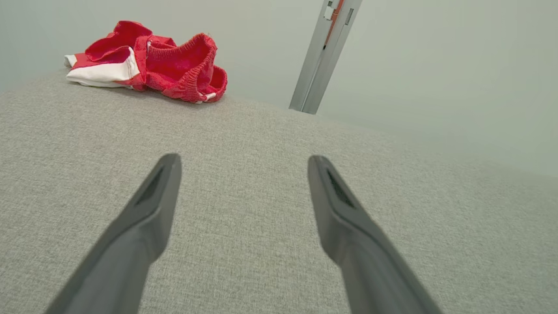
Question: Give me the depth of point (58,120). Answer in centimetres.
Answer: Close to 30 cm.

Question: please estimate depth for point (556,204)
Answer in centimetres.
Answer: It's roughly 47 cm from the lens.

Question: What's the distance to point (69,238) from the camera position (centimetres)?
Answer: Looks like 20 cm.

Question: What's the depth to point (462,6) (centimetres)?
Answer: Depth: 71 cm.

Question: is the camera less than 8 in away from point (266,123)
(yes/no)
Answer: no

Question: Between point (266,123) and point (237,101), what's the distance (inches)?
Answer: It's about 3 in.

